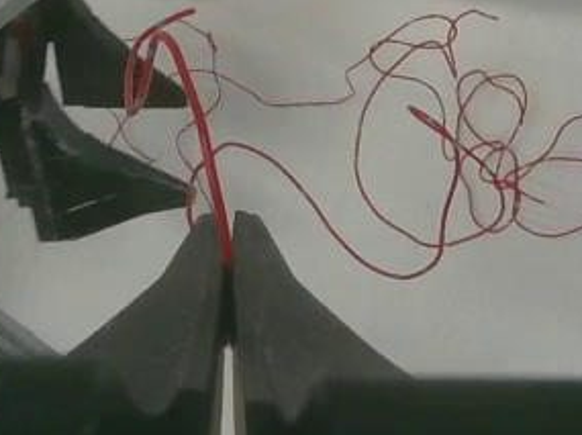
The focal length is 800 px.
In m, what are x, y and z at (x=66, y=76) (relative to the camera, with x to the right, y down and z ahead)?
(-0.136, -0.085, 0.469)

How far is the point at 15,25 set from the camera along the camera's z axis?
38.3cm

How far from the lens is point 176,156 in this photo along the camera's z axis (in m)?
0.643

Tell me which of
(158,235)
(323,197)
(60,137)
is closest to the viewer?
(60,137)

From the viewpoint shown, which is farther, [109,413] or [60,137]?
[60,137]

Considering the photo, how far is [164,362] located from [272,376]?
0.036ft

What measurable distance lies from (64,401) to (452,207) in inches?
20.05

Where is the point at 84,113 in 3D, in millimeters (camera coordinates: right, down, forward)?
(-186, -94, 703)

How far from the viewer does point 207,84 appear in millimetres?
643

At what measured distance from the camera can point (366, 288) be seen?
0.546 meters

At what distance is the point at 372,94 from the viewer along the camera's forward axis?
1.874 ft

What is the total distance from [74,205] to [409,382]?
40.2 centimetres

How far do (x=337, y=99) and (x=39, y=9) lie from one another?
0.779ft

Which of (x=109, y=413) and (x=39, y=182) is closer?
(x=109, y=413)

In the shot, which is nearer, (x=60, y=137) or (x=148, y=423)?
(x=148, y=423)

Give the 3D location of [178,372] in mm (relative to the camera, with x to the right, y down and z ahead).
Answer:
(-10, 14, 74)

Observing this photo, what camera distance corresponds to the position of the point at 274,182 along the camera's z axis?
1.953 feet

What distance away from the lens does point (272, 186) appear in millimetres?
596

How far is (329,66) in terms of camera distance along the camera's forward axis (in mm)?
592

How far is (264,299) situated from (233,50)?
0.560 metres

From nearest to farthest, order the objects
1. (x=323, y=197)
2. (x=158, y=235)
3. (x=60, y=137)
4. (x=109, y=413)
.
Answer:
(x=109, y=413)
(x=60, y=137)
(x=323, y=197)
(x=158, y=235)

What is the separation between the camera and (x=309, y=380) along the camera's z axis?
3.5 centimetres

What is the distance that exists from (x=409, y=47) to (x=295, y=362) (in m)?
0.511
